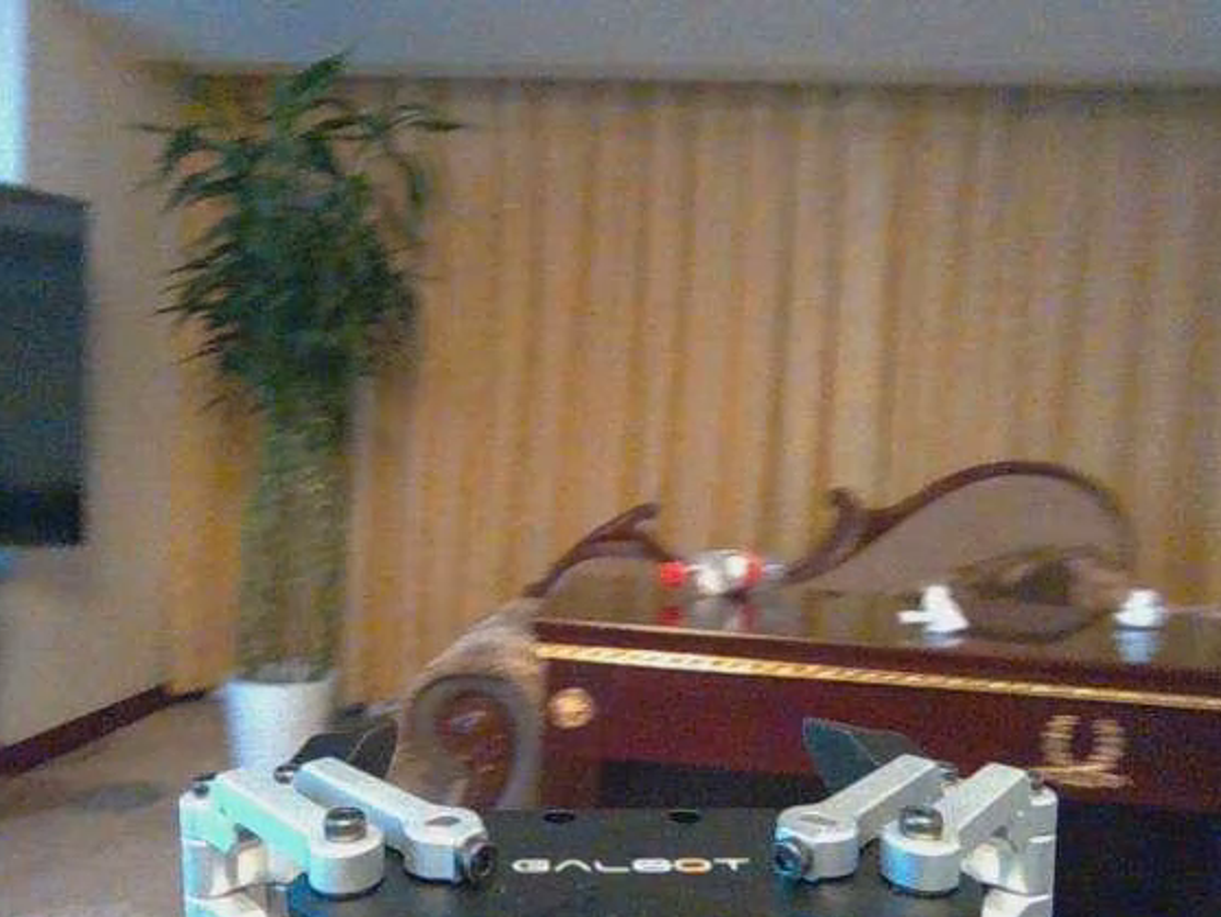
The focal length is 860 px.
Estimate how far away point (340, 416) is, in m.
2.652
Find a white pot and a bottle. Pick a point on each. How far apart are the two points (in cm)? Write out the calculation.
White pot: at (272, 716), depth ≈ 242.1 cm
Bottle: at (723, 570), depth ≈ 119.5 cm
Difference in the image plane ≈ 113.5 cm
Depth difference = 242.1 - 119.5 = 122.6 cm
Distance = √(difference in the image plane² + depth difference²) = √(113.5² + 122.6²) = 167.1 cm
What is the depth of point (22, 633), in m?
2.561
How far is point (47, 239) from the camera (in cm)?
228.1
